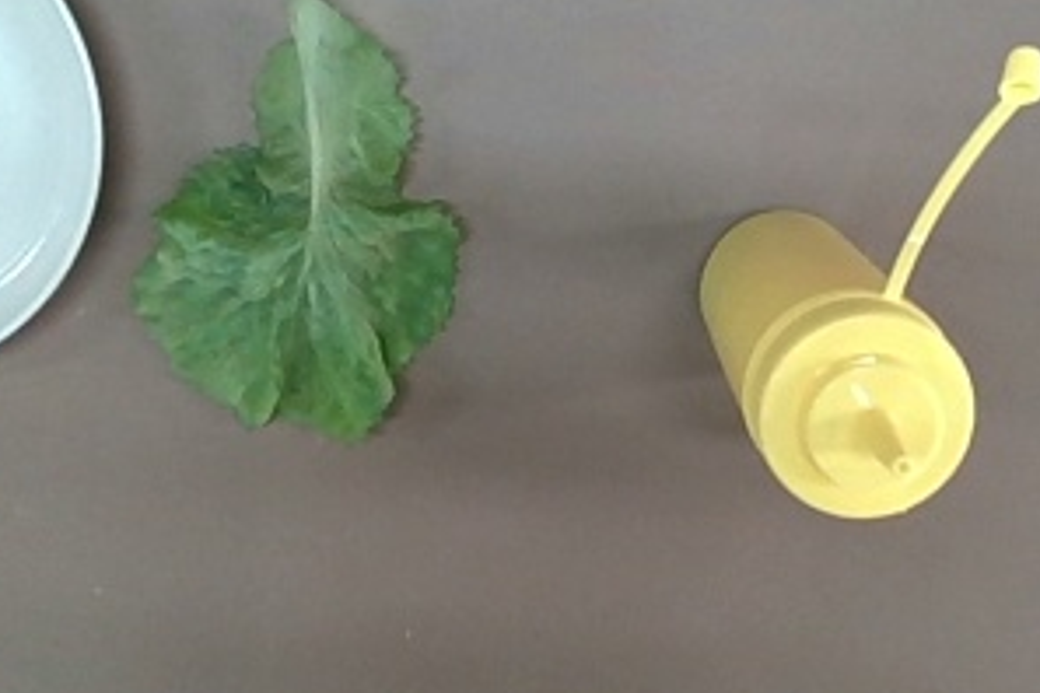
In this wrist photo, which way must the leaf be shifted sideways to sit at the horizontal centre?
right
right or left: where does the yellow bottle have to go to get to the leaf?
left
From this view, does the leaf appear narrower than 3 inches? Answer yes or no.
No
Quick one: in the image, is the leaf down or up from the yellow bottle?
up
